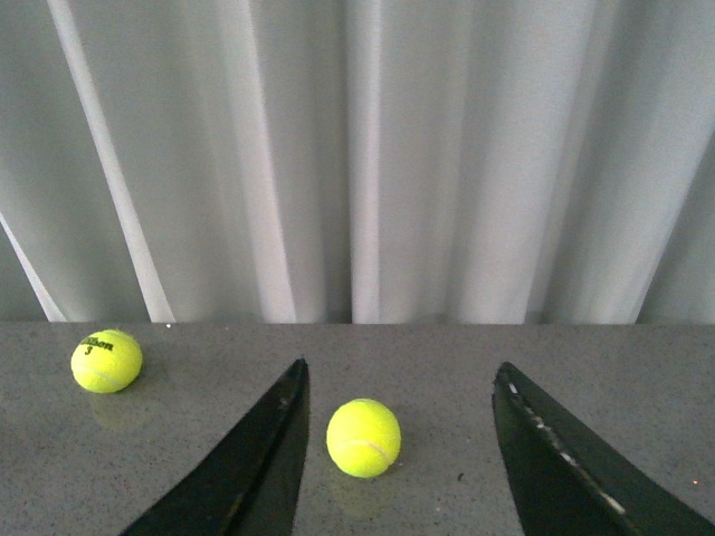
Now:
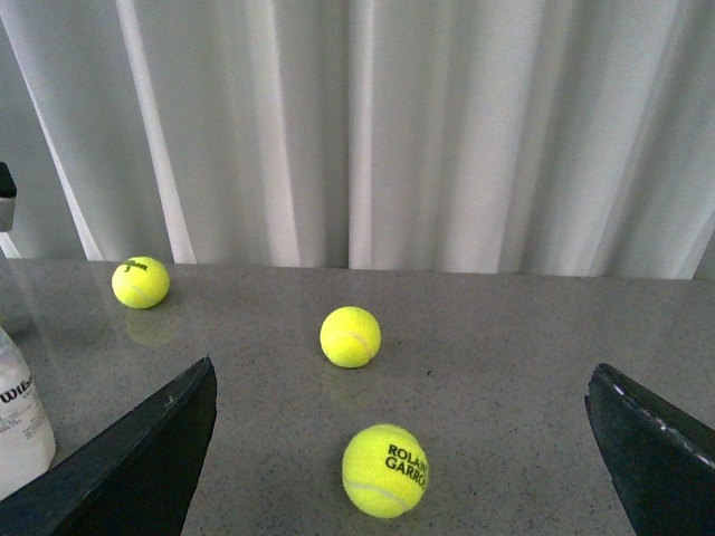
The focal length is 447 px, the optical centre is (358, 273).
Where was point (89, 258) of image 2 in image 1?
[50, 318]
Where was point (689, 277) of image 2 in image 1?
out of view
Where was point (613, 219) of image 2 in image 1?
[658, 261]
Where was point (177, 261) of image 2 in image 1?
[152, 319]
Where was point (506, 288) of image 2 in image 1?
[536, 344]
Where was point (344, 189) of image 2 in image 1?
[345, 234]
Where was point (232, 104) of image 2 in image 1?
[209, 142]
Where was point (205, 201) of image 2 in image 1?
[182, 254]
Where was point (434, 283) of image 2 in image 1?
[452, 340]
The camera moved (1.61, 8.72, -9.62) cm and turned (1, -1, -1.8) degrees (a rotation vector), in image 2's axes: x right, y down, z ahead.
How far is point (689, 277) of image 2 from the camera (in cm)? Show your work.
Same point in image 1: out of view, so can't triangulate
Depth ~ 68.9 cm
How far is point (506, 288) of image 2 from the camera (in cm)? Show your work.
Same point in image 1: (536, 344)
Lens distortion: small
Corrected for the turn = (536, 344) rotated by (-1, 1, 1.8) degrees = (543, 358)
Shift in y = 358 - 288 = 70 px
Pixels from centre = 358 - 273 = 85 px
Depth = (focal length * move down - pixels from centre * move ahead) / shift = (447 * 8.72 - 85 * (-9.62)) / 70 = (3897.84 - (-817.7)) / 70 = 4715.54 / 70 = 67.4 cm
